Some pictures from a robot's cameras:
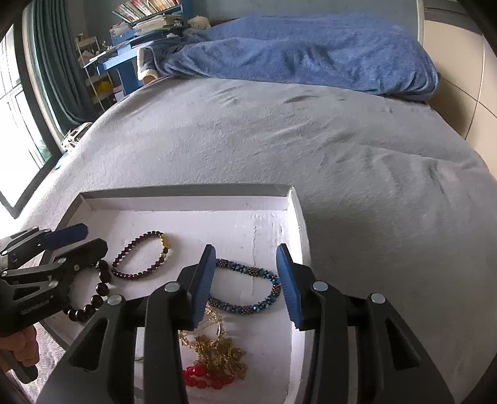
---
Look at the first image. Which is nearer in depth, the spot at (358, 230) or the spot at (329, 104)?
spot at (358, 230)
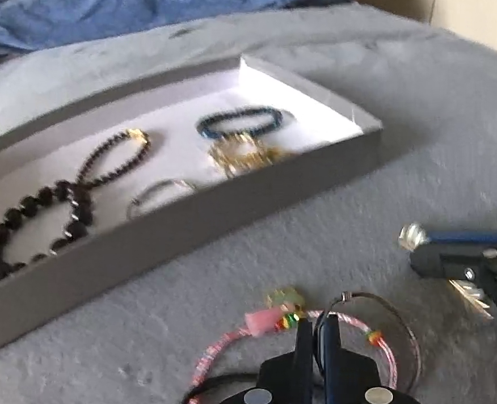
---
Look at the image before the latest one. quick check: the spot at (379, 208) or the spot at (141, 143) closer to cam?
spot at (379, 208)
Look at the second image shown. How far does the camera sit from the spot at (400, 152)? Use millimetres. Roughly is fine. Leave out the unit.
251
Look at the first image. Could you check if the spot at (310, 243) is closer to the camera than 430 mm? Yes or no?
yes
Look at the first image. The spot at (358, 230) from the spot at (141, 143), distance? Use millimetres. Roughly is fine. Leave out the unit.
411
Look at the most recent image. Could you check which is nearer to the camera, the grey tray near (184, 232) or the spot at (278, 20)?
grey tray near (184, 232)
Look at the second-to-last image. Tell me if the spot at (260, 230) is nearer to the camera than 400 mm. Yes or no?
yes
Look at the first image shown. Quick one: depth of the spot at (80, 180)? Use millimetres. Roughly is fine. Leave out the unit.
285
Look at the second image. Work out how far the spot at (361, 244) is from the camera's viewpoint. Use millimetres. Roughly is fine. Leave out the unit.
176
